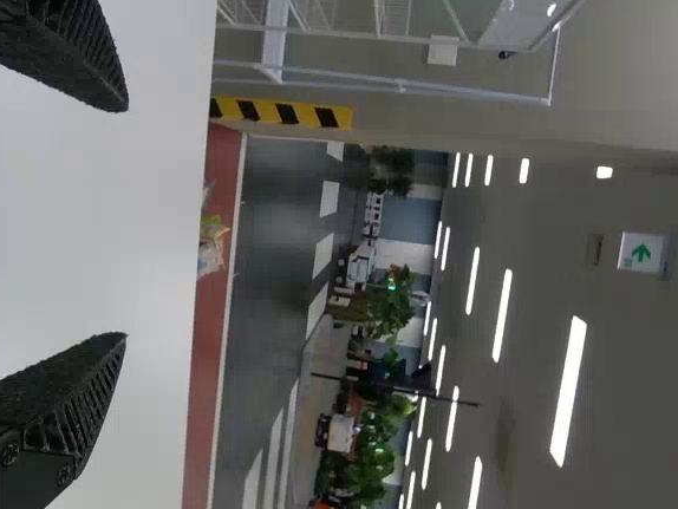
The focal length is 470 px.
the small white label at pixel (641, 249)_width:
25.1 cm
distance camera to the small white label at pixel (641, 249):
278.8 cm
